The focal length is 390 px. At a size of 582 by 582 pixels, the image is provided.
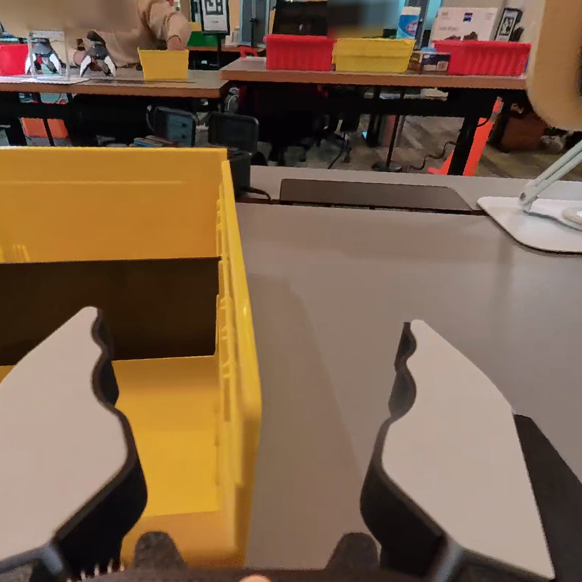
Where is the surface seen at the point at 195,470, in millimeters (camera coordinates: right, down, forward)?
(-49, 92, 185)

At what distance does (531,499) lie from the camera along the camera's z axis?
6.6 centimetres

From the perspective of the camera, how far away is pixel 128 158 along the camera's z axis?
12.34 inches

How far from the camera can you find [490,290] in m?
0.372

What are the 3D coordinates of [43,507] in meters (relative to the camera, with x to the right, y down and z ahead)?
(-0.041, 0.036, 0.058)

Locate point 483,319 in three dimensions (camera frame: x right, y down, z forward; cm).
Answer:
(15.4, 2.7, 33.1)

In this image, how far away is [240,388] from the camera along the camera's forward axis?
4.35 inches

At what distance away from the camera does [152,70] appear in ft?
5.783

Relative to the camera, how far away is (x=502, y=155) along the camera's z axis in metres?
4.110

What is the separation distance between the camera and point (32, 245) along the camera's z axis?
0.326m

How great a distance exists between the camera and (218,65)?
2.780 metres

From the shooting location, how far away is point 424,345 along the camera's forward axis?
107 millimetres

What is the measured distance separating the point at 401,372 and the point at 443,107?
74.29 inches
